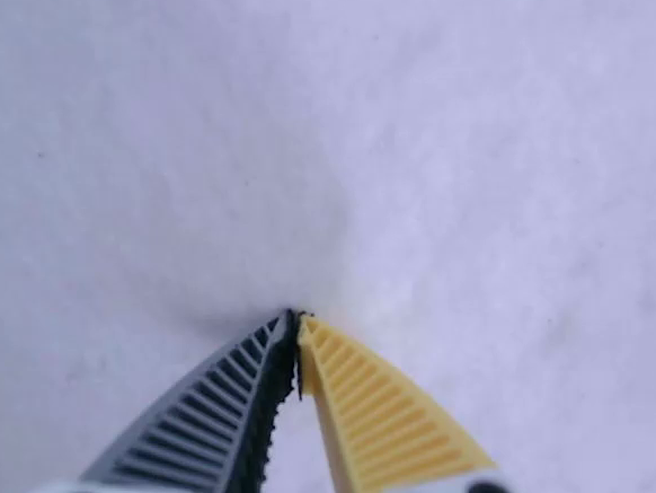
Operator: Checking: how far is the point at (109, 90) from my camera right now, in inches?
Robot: 4.3 inches.
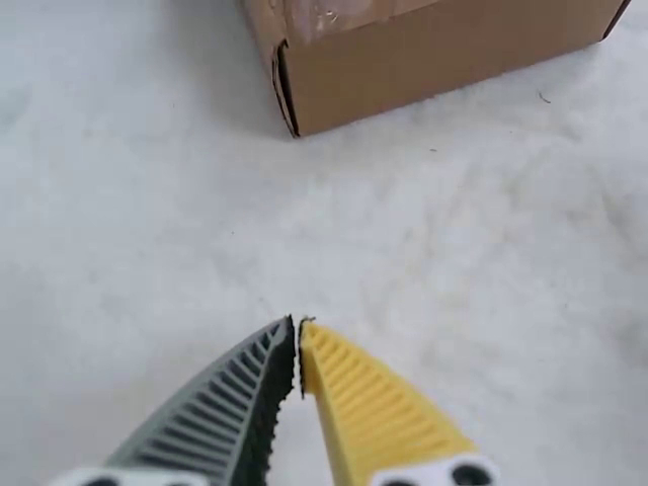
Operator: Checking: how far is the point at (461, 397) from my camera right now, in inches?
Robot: 6.3 inches.
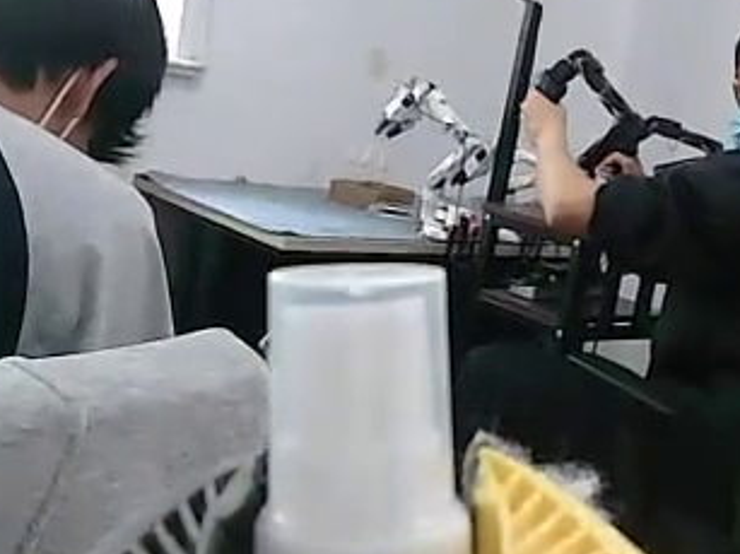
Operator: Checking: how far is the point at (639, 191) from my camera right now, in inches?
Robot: 60.1 inches.
